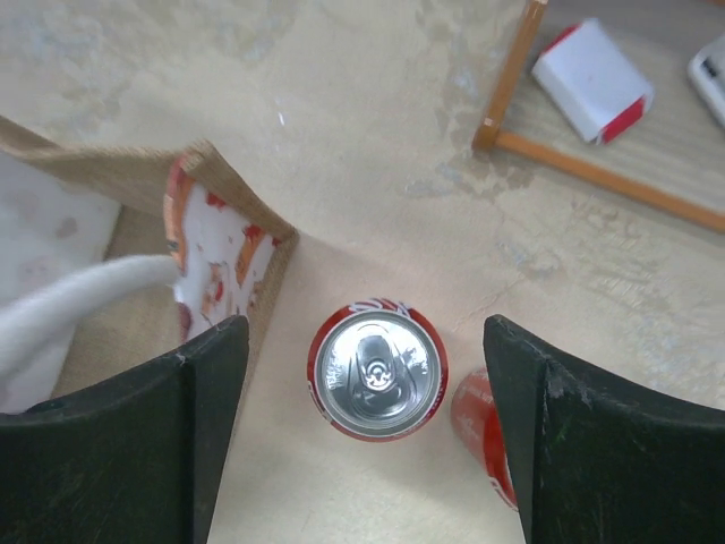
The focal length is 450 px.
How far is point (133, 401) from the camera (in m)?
0.079
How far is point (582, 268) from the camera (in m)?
0.309
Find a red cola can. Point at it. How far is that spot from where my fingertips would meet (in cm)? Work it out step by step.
Where the fingertips would meet: at (366, 325), depth ≈ 15.0 cm
Red cola can: at (376, 359), depth ≈ 18.8 cm
Ahead = object depth - fingertip depth = 18.8 - 15.0 = 3.8 cm
Right of the fingertips ≈ 0.4 cm
Down from the fingertips ≈ 1.9 cm
Total distance = √(ahead² + right² + down²) = √(3.8² + 0.4² + 1.9²) = 4.3 cm
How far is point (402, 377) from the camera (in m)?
0.187
